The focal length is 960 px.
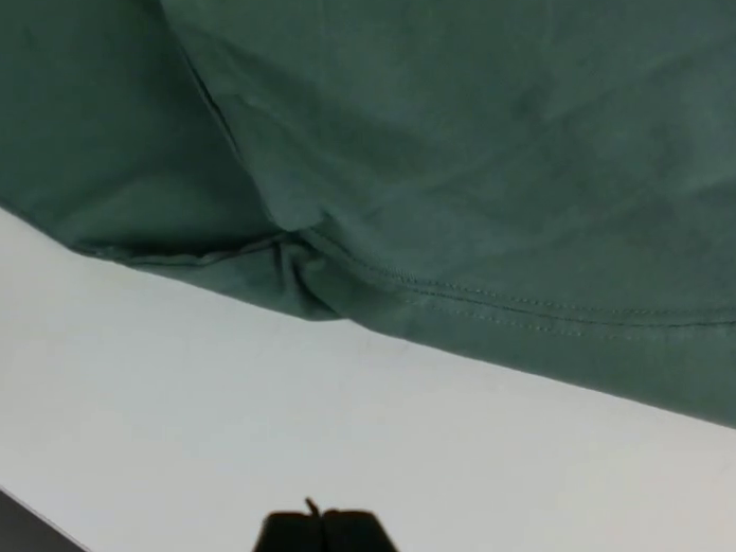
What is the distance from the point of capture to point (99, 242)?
0.31m

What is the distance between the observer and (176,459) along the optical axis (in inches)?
11.81

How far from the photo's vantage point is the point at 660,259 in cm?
26.5

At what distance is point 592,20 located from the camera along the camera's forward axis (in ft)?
0.90

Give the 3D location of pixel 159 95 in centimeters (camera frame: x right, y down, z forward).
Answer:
(-6.7, -5.7, 30.6)

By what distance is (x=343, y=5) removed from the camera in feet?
0.94

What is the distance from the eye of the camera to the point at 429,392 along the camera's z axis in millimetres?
283

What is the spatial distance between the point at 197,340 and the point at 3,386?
7.2cm

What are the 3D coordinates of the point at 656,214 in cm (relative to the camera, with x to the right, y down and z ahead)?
(7.7, -1.6, 26.7)

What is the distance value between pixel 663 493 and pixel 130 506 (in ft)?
0.53

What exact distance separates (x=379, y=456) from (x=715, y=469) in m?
0.09

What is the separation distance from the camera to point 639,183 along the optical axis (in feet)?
0.88

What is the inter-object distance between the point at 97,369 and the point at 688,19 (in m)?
0.20

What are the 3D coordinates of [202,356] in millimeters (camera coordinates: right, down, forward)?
(-52, 25, 299)

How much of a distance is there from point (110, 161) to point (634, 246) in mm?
162

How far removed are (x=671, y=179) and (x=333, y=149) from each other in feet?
0.30

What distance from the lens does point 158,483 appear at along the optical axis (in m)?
0.30

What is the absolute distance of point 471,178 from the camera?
276 mm
